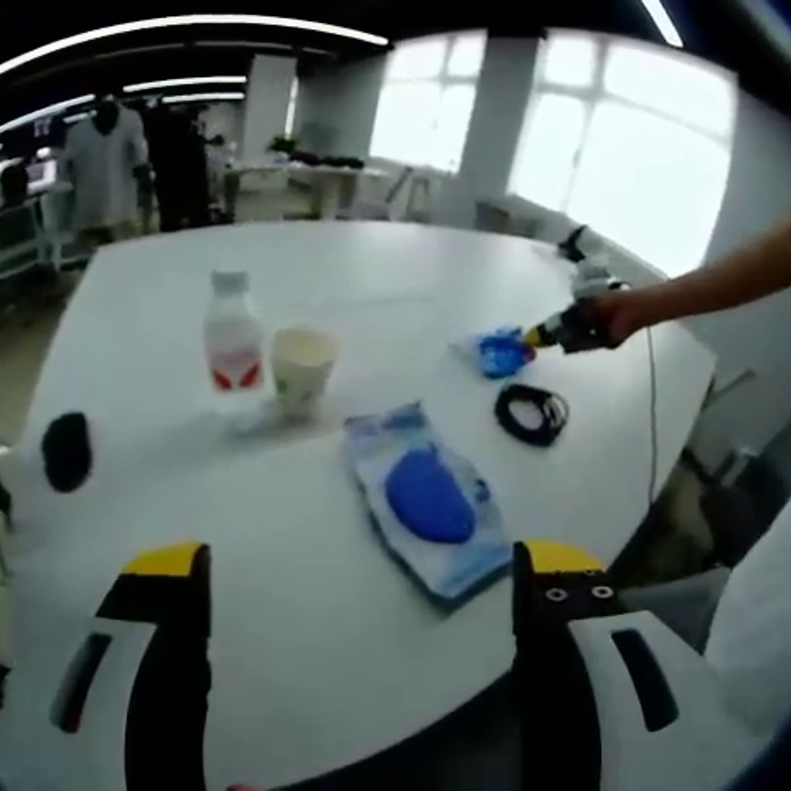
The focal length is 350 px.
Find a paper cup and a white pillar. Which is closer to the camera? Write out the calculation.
Paper cup: pixel (302, 353), depth ≈ 35.0 cm
White pillar: pixel (269, 124), depth ≈ 416.7 cm
Depths: 35.0 < 416.7
Answer: paper cup
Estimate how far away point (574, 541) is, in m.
0.31
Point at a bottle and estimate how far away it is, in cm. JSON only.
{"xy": [231, 322], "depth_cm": 27.9}
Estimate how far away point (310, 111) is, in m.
4.55
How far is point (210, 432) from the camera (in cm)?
35.2
